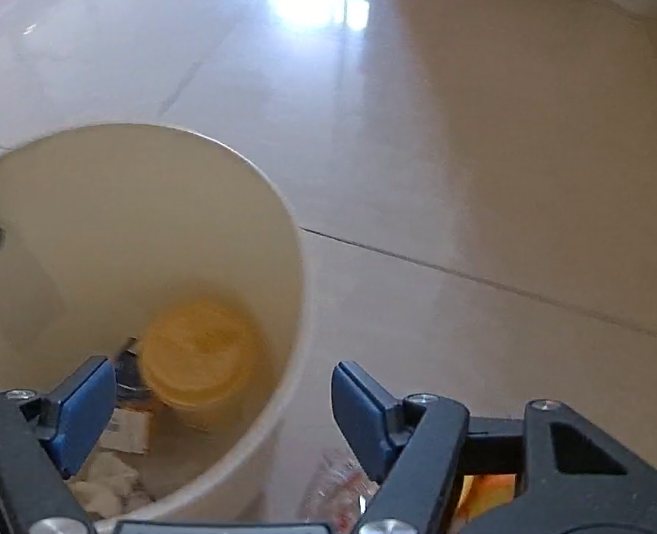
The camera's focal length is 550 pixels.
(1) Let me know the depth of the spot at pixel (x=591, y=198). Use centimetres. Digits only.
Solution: 68.6
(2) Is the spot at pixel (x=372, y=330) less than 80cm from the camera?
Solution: Yep
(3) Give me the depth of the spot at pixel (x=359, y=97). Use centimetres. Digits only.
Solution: 75.9
